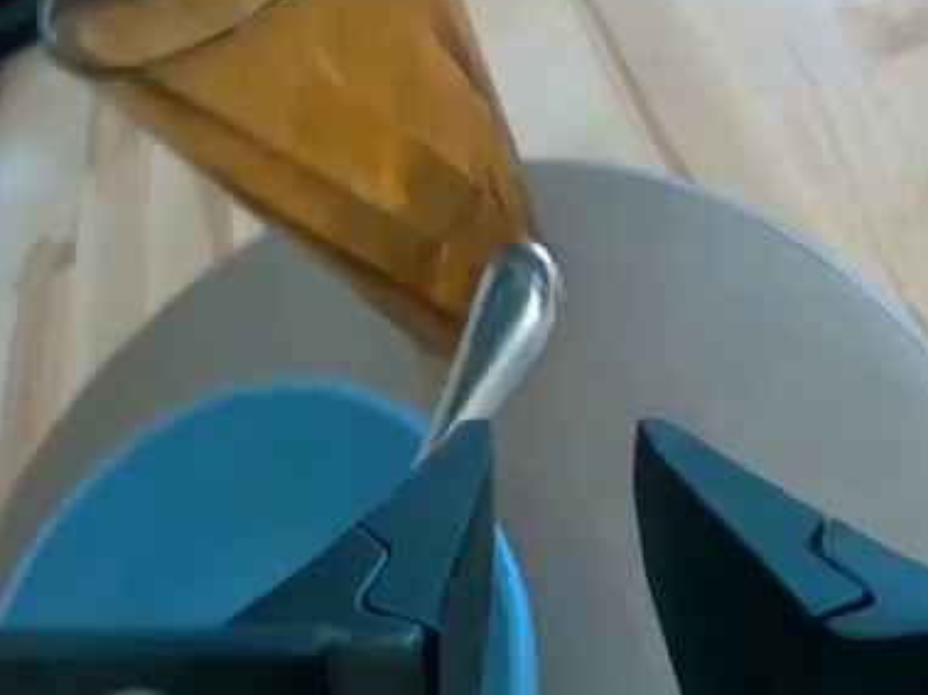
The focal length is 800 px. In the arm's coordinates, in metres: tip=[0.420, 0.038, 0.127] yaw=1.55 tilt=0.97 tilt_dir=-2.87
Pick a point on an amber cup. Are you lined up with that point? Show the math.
Amber cup: at (249, 35)
Going straight down, the gripper lands at: (737, 638)
Error right in the image ≈ -0.051 m
Error up in the image ≈ 0.081 m
Image right, in the arm's axes = (cos(yaw), sin(yaw)) = (cos(1.55), sin(1.55)) = (0.021, 1.000)
Image up, in the arm's axes = (-sin(yaw), cos(yaw)) = (-1.000, 0.021)
Move = error right × image right + error up × image up = -0.051 × (0.021, 1.000) + 0.081 × (-1.000, 0.021) = (-0.082, -0.049) m
Target = tip + move = (0.420, 0.038) + (-0.082, -0.049) = (0.338, -0.011) m
Distance to move = √((-0.082)² + (-0.049)²) = 0.096 m
Lined up (within 0.02 m)? 0.096 ≥ 0.02, so no
